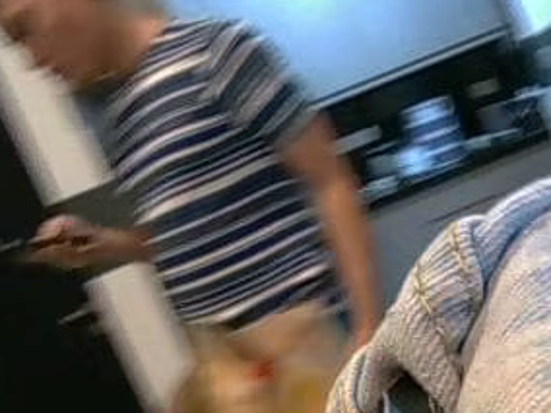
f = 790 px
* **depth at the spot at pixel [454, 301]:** 0.10 m
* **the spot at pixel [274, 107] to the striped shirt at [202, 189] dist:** 0.18 m
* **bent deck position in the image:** can't see any bent deck
